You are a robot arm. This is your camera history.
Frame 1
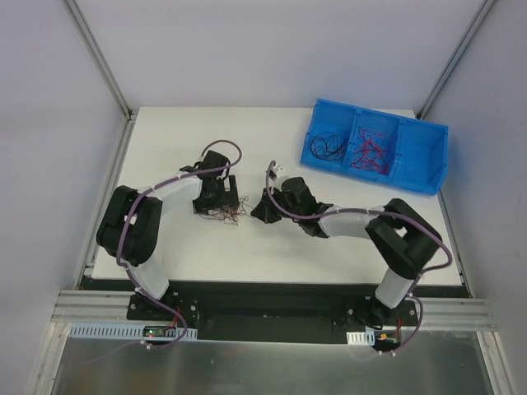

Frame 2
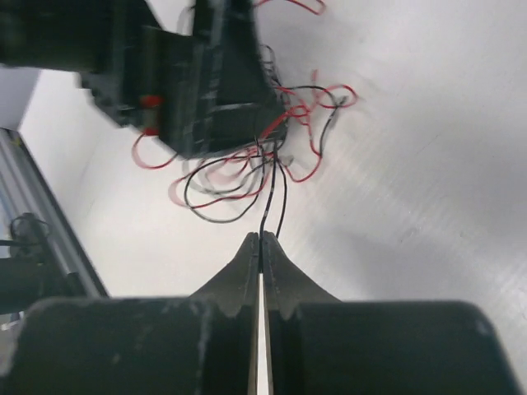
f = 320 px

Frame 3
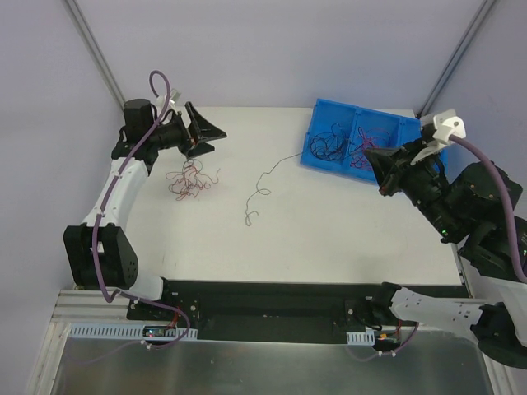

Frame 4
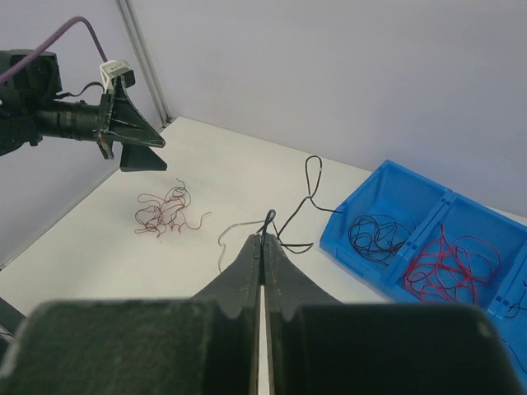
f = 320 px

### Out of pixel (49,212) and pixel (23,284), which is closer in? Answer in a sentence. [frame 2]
Pixel (49,212) and pixel (23,284) differ in depth, and the closer of them is pixel (23,284).

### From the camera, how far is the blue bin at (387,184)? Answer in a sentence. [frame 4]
Along the camera's viewing axis, the blue bin at (387,184) is 738 mm out.

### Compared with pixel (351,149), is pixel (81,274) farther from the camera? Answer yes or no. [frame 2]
Yes.

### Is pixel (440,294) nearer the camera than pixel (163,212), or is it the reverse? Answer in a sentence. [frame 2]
From the camera's viewpoint, the closer of pixel (440,294) and pixel (163,212) is pixel (440,294).

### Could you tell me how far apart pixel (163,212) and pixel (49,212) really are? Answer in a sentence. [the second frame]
The distance from pixel (163,212) to pixel (49,212) is 220 mm.

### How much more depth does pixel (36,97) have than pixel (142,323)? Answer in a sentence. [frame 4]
From the camera, pixel (36,97) is more distant than pixel (142,323) by 414 mm.

